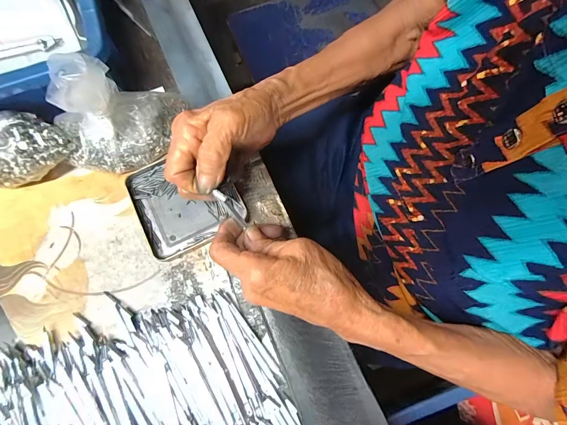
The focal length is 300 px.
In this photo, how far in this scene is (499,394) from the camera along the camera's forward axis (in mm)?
218

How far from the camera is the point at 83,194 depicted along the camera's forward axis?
312 mm

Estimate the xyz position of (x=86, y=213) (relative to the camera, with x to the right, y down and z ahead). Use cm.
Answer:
(-20.0, 0.1, 30.6)

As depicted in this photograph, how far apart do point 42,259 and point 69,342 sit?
87 mm

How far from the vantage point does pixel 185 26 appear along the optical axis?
0.36 m

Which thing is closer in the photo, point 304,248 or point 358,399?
point 304,248

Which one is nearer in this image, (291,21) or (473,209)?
(473,209)

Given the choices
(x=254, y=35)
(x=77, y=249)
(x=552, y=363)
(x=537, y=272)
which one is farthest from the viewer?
(x=254, y=35)

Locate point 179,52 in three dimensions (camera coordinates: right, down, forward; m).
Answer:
(-0.120, -0.184, 0.348)

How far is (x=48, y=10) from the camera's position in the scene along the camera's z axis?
0.876ft

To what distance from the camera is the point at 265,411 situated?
0.24 metres

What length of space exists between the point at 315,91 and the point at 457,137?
13.0cm

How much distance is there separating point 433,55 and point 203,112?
196mm

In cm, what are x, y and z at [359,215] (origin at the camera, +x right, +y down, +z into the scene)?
(8.4, 0.3, 33.4)

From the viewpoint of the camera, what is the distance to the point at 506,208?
0.676 feet

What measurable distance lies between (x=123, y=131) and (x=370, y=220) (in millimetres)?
257

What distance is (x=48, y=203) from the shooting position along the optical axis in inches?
12.24

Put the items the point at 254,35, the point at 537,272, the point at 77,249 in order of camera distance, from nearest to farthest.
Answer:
the point at 537,272
the point at 77,249
the point at 254,35

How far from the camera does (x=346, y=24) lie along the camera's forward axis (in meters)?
1.04

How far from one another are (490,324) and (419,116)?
0.17 metres

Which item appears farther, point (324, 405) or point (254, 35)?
point (254, 35)

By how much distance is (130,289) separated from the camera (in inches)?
11.16

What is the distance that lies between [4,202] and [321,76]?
1.131ft
